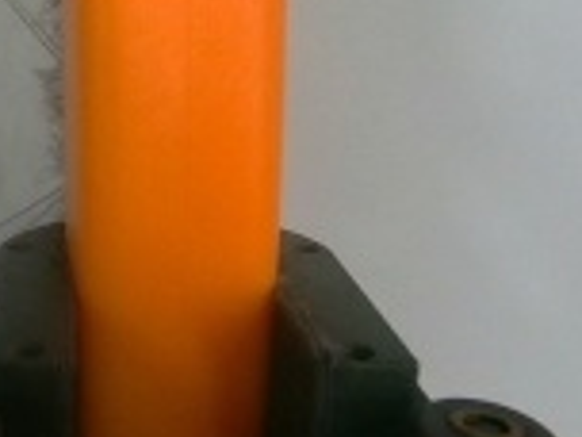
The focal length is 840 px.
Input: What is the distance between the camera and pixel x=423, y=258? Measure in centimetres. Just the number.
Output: 19.9
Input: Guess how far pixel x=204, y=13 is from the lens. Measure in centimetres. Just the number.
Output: 8.4
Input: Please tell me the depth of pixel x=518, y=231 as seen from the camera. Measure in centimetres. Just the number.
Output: 20.8
